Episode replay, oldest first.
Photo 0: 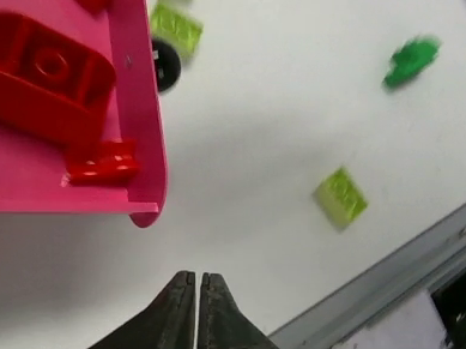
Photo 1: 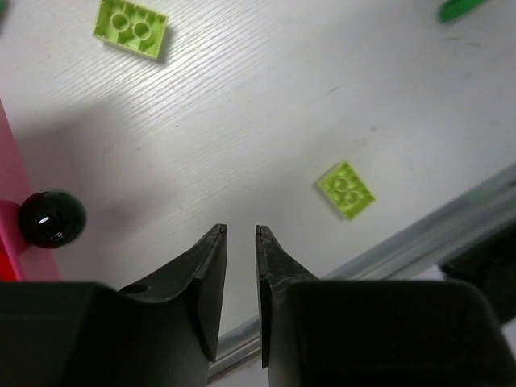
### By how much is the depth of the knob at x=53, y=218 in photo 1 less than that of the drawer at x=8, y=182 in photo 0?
63 millimeters

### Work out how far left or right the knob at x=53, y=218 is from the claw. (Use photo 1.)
left 92 millimeters

